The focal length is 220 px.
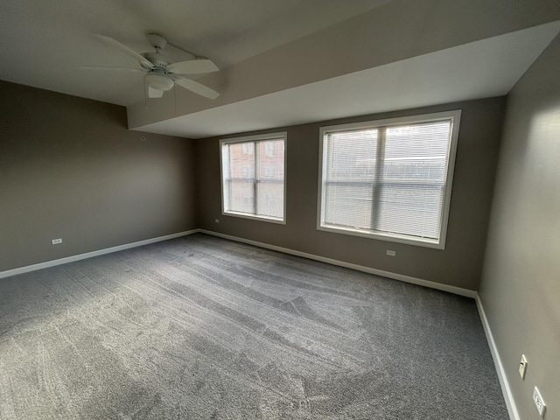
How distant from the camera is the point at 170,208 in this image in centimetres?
517

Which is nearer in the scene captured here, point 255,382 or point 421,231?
point 255,382

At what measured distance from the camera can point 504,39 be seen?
1389 millimetres

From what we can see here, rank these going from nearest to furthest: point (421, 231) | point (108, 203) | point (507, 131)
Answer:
1. point (507, 131)
2. point (421, 231)
3. point (108, 203)

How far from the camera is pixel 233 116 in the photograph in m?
3.28

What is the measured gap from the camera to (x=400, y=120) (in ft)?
9.48

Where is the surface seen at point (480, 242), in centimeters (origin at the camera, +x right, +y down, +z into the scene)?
(242, 39, 260)

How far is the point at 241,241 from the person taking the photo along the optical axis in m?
4.98

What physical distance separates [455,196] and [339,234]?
161 centimetres

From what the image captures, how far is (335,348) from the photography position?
6.32 feet

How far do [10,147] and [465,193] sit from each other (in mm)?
6237

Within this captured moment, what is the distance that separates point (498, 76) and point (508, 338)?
7.03ft

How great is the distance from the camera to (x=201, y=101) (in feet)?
9.61

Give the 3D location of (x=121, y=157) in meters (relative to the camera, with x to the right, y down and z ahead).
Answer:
(-3.14, -1.05, 4.27)

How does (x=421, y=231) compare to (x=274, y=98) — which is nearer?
(x=274, y=98)

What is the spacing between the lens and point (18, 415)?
53.3 inches

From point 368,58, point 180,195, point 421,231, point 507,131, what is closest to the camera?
point 368,58

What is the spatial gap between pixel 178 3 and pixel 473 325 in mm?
3932

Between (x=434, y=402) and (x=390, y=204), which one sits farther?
(x=390, y=204)

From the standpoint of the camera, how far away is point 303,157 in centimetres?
381

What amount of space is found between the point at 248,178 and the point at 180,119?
175 cm

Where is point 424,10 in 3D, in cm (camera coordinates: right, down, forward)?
(103, -142, 154)

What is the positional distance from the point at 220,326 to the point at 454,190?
124 inches
